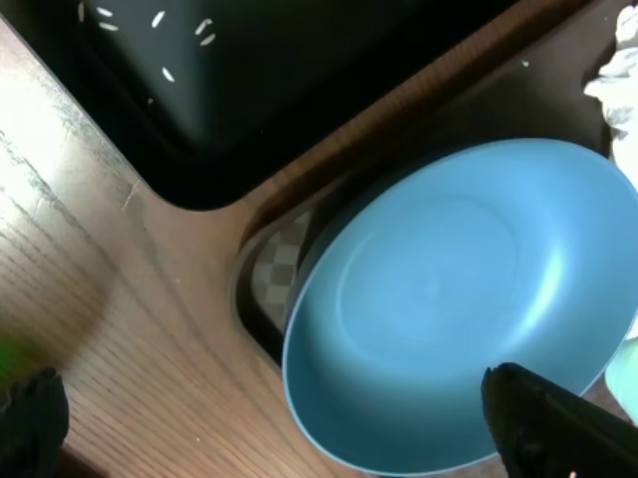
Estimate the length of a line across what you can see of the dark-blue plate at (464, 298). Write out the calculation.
Physical span: about 19.7 cm
Opposite edges: (296, 422), (633, 187)
Apparent span = sqrt((633 - 296)^2 + (422 - 187)^2) = 411 px
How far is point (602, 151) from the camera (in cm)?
25.1
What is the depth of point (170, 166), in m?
0.201
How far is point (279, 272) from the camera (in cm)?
24.5
